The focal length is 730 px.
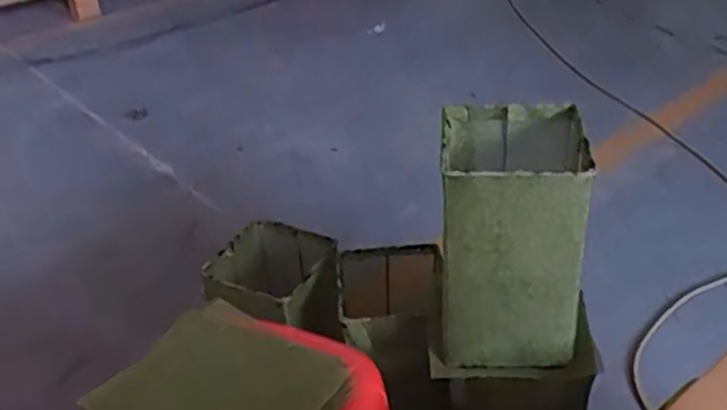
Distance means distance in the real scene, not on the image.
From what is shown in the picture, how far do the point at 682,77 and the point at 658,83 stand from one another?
0.09 m

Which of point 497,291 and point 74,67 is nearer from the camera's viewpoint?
point 497,291

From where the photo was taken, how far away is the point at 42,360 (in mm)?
1183

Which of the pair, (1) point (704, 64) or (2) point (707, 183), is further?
(1) point (704, 64)

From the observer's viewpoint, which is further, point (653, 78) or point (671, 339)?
point (653, 78)

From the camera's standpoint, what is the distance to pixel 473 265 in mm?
736

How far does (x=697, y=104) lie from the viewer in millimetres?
1875

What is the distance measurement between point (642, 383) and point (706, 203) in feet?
1.79

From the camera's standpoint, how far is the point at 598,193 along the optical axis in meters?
1.52

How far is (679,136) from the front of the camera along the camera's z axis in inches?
67.59

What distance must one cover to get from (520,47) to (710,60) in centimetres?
69.3

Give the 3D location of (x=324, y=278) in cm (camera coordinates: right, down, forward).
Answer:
(-5.3, 10.1, 100.0)

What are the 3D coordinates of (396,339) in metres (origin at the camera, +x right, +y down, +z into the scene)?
(0.041, 0.164, 0.895)

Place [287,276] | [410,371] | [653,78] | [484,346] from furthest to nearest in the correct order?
1. [653,78]
2. [287,276]
3. [410,371]
4. [484,346]

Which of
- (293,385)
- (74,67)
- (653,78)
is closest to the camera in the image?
(293,385)

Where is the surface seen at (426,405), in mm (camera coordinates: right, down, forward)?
(79, 250, 913)

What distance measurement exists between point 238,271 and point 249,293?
0.309 feet

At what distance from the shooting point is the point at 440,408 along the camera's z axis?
91.0cm

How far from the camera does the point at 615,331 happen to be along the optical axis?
3.859ft

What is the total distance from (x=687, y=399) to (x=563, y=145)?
0.937 ft

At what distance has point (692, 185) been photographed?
1544mm

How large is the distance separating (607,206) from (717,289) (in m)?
0.29

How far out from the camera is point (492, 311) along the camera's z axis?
765mm
